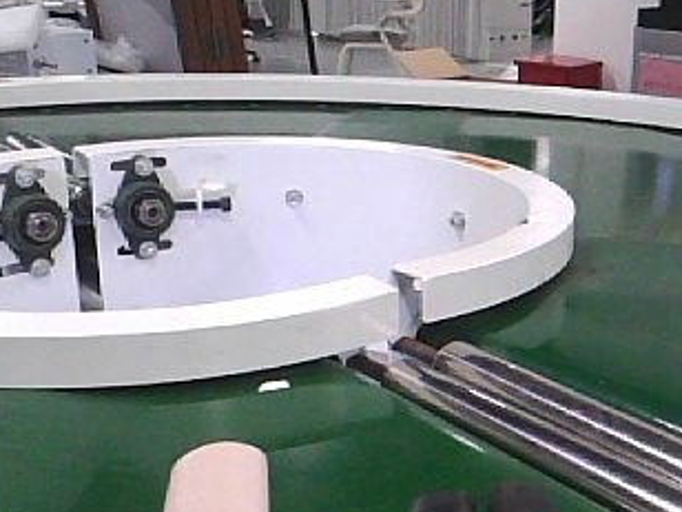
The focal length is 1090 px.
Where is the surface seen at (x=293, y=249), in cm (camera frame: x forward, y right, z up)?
(117.6, -4.9, 0.7)

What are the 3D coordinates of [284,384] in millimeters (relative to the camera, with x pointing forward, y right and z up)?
(644, -32, -75)

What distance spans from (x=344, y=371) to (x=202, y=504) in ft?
0.877

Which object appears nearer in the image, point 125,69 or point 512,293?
point 512,293

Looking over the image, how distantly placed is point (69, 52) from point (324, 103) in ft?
1.915

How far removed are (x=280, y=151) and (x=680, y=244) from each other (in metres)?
0.445

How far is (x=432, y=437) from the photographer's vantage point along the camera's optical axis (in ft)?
1.871

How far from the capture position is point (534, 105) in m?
1.581

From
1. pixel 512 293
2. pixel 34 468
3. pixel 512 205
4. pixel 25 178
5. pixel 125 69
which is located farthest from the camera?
pixel 125 69

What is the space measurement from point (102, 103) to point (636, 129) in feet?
2.535

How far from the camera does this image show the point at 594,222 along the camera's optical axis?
0.997 metres

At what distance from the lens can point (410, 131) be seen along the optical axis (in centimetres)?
148.7

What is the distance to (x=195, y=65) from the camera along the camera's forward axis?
2.111 meters

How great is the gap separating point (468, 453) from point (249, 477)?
0.551 ft

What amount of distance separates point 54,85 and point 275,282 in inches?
24.50

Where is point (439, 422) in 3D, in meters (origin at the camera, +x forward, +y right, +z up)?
(0.591, 0.054, -0.091)

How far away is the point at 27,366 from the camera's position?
0.631 metres

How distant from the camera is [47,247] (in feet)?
3.542

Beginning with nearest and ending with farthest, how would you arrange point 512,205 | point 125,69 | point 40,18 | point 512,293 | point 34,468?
1. point 34,468
2. point 512,293
3. point 512,205
4. point 40,18
5. point 125,69

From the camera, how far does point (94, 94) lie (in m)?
1.653

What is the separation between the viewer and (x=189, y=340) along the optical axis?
632 mm

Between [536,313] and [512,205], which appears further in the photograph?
[512,205]

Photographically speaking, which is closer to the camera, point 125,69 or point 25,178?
point 25,178
